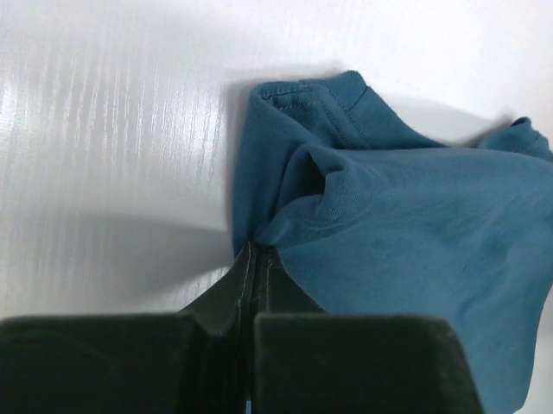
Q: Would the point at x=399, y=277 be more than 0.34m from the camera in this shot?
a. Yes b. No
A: b
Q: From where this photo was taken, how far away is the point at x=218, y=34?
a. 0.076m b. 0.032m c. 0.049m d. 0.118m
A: d
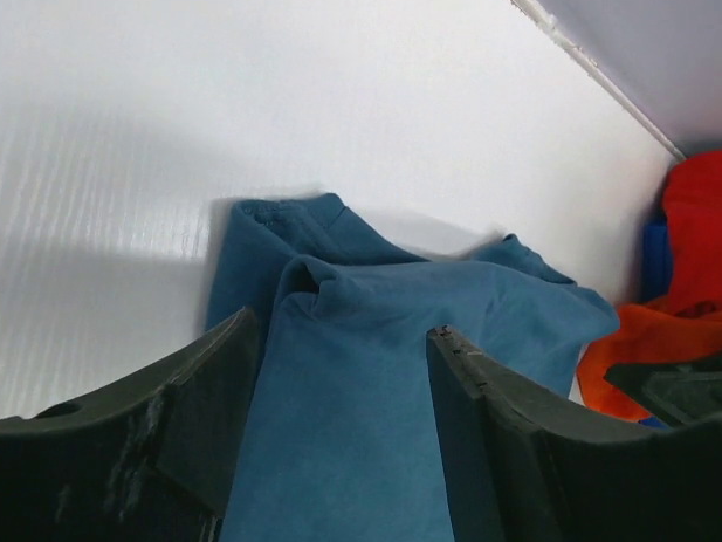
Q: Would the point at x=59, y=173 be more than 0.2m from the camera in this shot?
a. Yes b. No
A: b
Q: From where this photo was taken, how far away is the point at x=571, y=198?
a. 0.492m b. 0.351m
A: b
